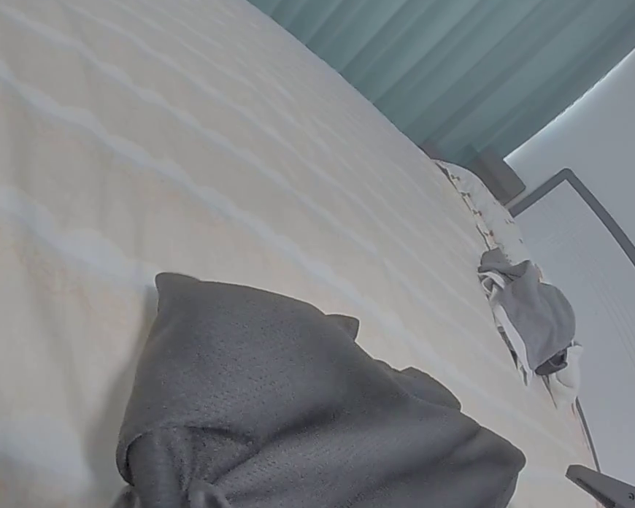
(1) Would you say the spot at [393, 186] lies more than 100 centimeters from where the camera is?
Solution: no
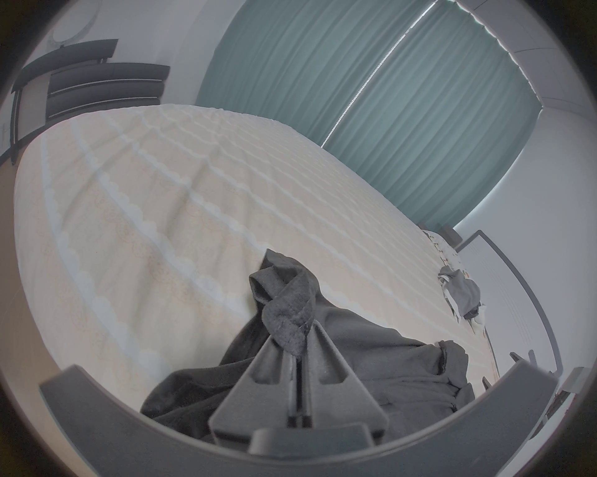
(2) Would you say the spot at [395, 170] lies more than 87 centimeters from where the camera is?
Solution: yes
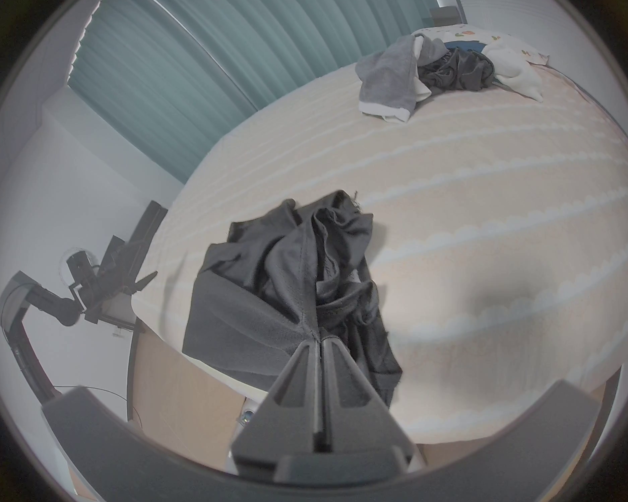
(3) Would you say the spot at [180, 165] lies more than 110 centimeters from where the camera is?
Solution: yes
